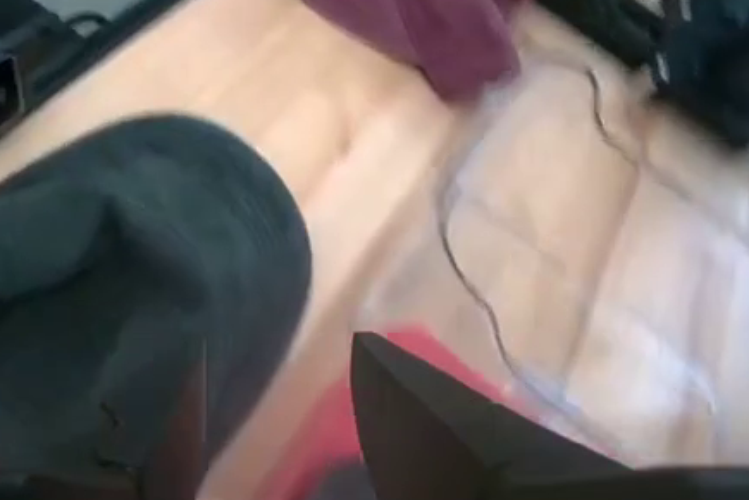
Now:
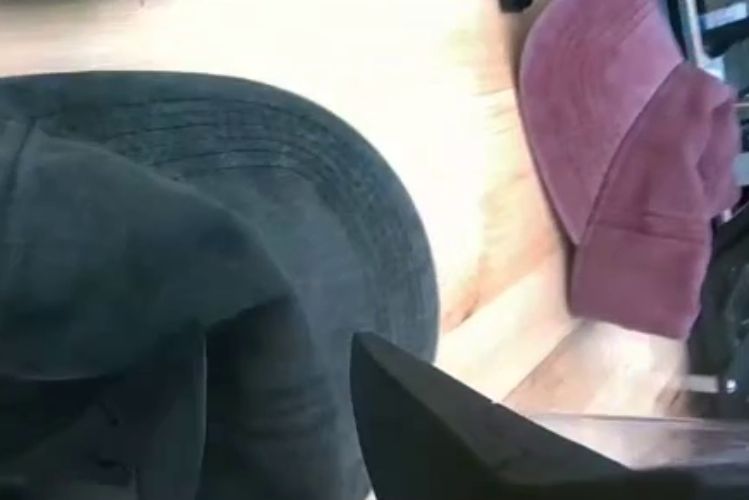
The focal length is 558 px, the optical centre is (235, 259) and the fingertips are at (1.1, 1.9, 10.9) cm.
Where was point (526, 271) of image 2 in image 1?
[387, 100]
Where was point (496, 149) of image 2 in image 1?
[312, 43]
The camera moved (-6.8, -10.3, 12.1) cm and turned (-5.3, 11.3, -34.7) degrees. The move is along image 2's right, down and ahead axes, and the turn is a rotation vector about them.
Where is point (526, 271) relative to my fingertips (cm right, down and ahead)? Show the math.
Match in image 1: (387, 100)
Lens distortion: small
Corrected for the turn = (387, 100) rotated by (5.3, -11.3, 34.7) degrees = (358, 136)
Shift in x = 358 − 526 = -168 px
Pixels from centre = 358 − 235 = 123 px
Depth = (focal length × move right − pixels from centre × move ahead) ÷ shift = (558 × (-6.8) − 123 × 12.1) ÷ (-168) = (-3794.4 − 1488.3) ÷ (-168) = -5282.7 ÷ (-168) = 31.4 cm
Right of the camera = (x − centre x) × depth ÷ focal length = (526 − 235) × 31.4 ÷ 558 = 16.4 cm
Down from the camera = (y − centre y) × depth ÷ focal length = (271 − 259) × 31.4 ÷ 558 = 0.7 cm
From the fingertips = (right, down, depth) − fingertips = (16.4, 0.7, 31.4) − (1.1, 1.9, 10.9) = (15.3, -1.2, 20.5) cm
Between the fingers? no
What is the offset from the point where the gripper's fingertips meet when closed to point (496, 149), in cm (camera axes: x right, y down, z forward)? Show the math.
Match in image 1: (312, 43)
Lens distortion: small
Corrected for the turn = (312, 43) rotated by (5.3, -11.3, 34.7) degrees = (334, 44)
Shift in x = 334 − 496 = -162 px
Pixels from centre = 334 − 235 = 99 px
Depth = (focal length × move right − pixels from centre × move ahead) ÷ shift = (558 × (-6.8) − 99 × 12.1) ÷ (-162) = (-3794.4 − 1197.9) ÷ (-162) = -4992.3 ÷ (-162) = 30.8 cm
Right of the camera ≈ 14.6 cm
Down from the camera ≈ -6.1 cm
From the fingertips = (right, down, depth) − fingertips = (14.6, -6.1, 30.8) − (1.1, 1.9, 10.9) = (13.5, -8.0, 19.9) cm
Between the fingers? no
